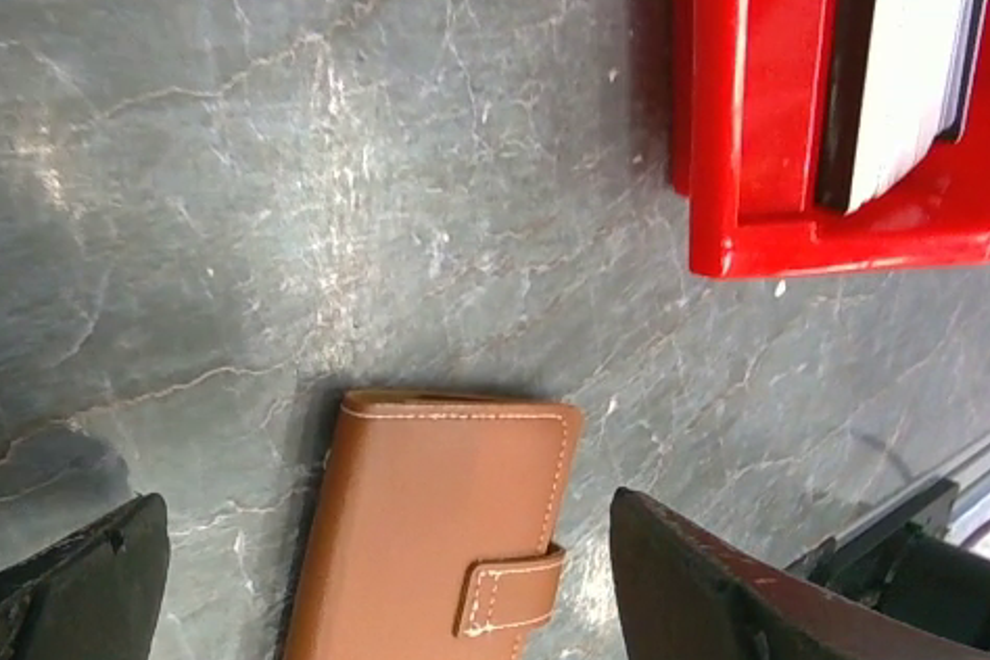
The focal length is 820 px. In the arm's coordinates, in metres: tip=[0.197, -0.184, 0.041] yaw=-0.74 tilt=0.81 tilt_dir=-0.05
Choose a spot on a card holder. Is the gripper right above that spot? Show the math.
Card holder: at (433, 560)
Where the gripper would land: (282, 449)
Offset right in the image ≈ 0.032 m
Offset up in the image ≈ -0.033 m
Image right, in the arm's axes = (cos(yaw), sin(yaw)) = (cos(-0.74), sin(-0.74)) = (0.738, -0.674)
Image up, in the arm's axes = (-sin(yaw), cos(yaw)) = (0.674, 0.738)
Move = offset right × image right + offset up × image up = 0.032 × (0.738, -0.674) + (-0.033) × (0.674, 0.738) = (0.001, -0.046) m
New position = tip + move = (0.197, -0.184) + (0.001, -0.046) = (0.198, -0.230) m
Distance to move = √(0.001² + (-0.046)²) = 0.046 m
Lined up (within 0.02 m)? 0.046 ≥ 0.02, so no
